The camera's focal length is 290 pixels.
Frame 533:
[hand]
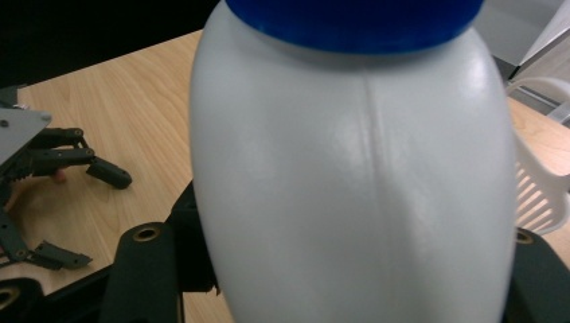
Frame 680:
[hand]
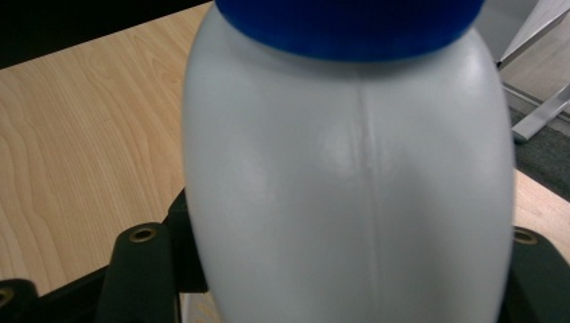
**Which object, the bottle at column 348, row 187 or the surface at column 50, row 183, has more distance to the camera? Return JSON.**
{"result": "surface at column 50, row 183"}

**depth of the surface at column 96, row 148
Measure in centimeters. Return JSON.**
{"result_cm": 29.9}

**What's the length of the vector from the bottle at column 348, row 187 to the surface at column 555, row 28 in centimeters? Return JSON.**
{"result_cm": 212.5}

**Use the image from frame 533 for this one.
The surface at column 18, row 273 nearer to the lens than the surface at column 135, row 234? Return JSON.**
{"result": false}

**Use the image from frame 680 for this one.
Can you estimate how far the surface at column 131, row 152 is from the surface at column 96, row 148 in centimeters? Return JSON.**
{"result_cm": 3.9}

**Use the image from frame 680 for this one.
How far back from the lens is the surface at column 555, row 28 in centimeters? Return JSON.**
{"result_cm": 150.6}

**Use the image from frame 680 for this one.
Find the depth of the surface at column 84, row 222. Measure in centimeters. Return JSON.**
{"result_cm": 24.9}

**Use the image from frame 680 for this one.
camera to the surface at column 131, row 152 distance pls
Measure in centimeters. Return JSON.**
{"result_cm": 29.5}

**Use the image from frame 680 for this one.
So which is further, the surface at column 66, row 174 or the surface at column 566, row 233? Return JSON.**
{"result": "surface at column 66, row 174"}

